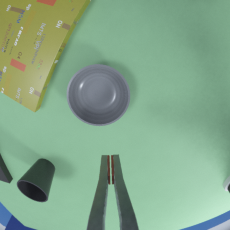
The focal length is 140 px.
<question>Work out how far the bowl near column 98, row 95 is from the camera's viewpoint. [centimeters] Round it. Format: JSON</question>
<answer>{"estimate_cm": 22}</answer>
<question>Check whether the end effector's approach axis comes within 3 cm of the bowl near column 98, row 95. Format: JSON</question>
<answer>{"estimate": true}</answer>
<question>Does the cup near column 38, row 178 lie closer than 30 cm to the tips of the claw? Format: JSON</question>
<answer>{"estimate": true}</answer>
